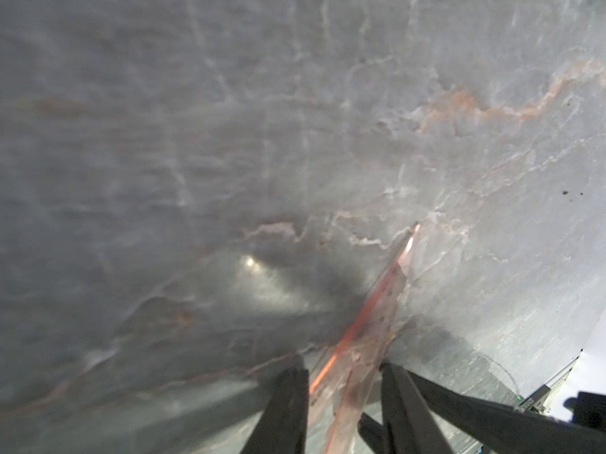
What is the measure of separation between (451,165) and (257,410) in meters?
0.098

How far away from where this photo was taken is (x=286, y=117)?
0.062m

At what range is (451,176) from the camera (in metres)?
0.096

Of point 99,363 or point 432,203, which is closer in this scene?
point 99,363

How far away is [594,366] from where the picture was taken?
1.691ft

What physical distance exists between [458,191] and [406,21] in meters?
0.060

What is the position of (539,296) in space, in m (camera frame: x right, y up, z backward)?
(0.184, -0.051, -0.207)

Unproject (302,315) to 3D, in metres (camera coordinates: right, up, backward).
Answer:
(0.000, -0.024, -0.088)

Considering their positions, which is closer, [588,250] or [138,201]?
[138,201]

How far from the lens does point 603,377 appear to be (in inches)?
19.92

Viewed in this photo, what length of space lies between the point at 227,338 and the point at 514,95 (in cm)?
12.0

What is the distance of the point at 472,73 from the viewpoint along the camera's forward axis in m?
0.082

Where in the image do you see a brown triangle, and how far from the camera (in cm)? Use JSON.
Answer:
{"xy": [375, 317], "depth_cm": 10.7}

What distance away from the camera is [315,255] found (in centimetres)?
8.1

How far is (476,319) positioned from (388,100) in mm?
142

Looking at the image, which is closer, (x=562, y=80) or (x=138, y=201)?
(x=138, y=201)

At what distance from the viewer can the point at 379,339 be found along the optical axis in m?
0.115

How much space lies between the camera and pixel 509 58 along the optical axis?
0.286 ft
